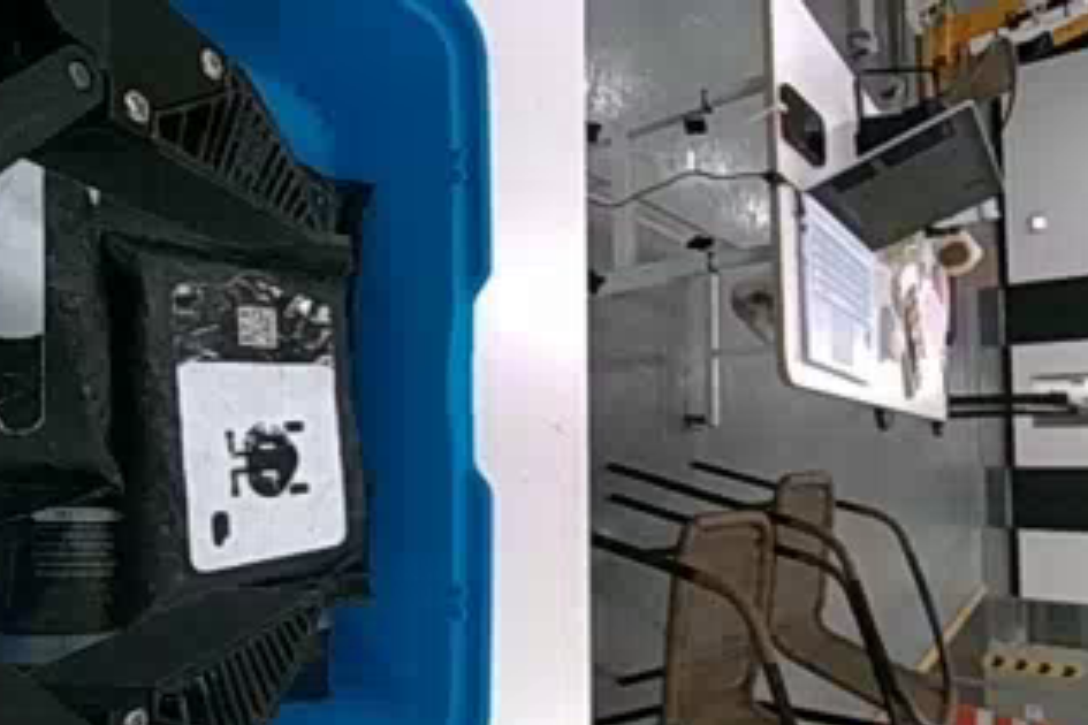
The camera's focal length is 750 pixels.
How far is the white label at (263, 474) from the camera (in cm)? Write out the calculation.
Actual span ≈ 6.7 cm
Opposite edges: (256, 363), (269, 556)
Apparent span = √((269 - 256)² + (556 - 363)²) = 193 px
Distance = focal length × actual span / apparent span = 750 × 6.7 / 193 = 26.0 cm
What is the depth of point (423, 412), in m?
0.31
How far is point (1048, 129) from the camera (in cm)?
717.6
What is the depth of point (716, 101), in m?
1.19
